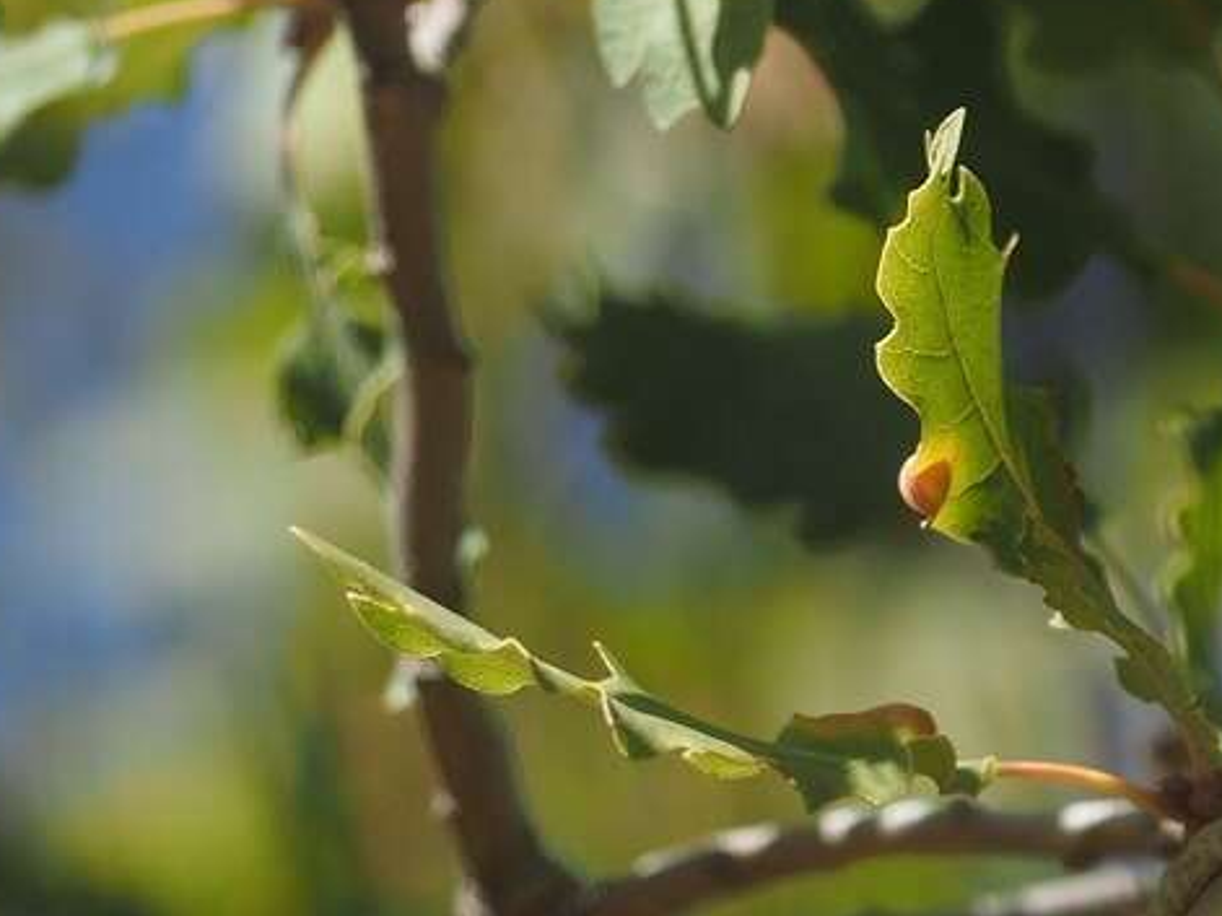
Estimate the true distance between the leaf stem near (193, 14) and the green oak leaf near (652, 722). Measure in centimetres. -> Approximately 12.7 cm.
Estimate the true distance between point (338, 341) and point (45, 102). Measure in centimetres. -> Approximately 3.5 cm.
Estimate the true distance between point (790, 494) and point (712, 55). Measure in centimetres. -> Approximately 8.2 cm.
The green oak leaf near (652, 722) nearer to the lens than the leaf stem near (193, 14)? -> Yes.
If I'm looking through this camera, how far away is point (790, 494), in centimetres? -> Approximately 39.8 cm.
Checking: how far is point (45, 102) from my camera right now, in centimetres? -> Approximately 37.6 cm.
